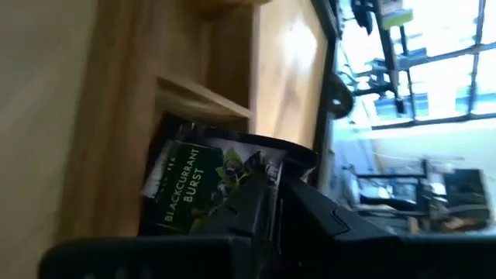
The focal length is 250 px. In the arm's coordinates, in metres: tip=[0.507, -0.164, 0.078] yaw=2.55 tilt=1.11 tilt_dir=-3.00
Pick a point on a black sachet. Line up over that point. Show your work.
Black sachet: pixel (194, 190)
Going straight down, the gripper lands at: (229, 186)
Error right in the image ≈ -0.011 m
Error up in the image ≈ -0.003 m
Image right, in the arm's axes = (cos(yaw), sin(yaw)) = (cos(2.55), sin(2.55)) = (-0.830, 0.558)
Image up, in the arm's axes = (-sin(yaw), cos(yaw)) = (-0.558, -0.830)
Move = error right * image right + error up * image up = -0.011 * (-0.830, 0.558) + (-0.003) * (-0.558, -0.830) = (0.011, -0.004) m
New position = tip + move = (0.507, -0.164) + (0.011, -0.004) = (0.518, -0.168) m
Length of the move = sqrt(0.011^2 + (-0.004)^2) = 0.012 m
Already lined up (within 0.02 m)? 0.012 < 0.02, so yes
